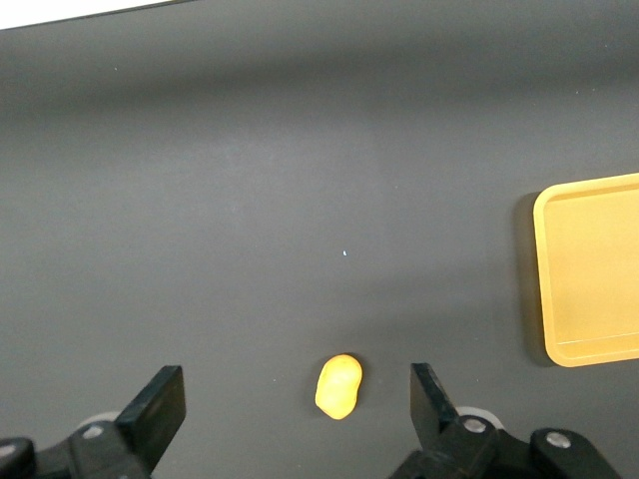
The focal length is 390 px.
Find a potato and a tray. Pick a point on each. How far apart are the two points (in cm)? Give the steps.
Potato: pixel (340, 376), depth ≈ 54.4 cm
Tray: pixel (586, 220), depth ≈ 56.1 cm
Gap in the image plane ≈ 42.3 cm
Depth gap = 56.1 - 54.4 = 1.7 cm
Distance = √(gap in the image plane² + depth gap²) = √(42.3² + 1.7²) = 42.3 cm
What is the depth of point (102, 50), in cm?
54.5
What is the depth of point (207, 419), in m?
0.596
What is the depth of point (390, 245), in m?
0.569
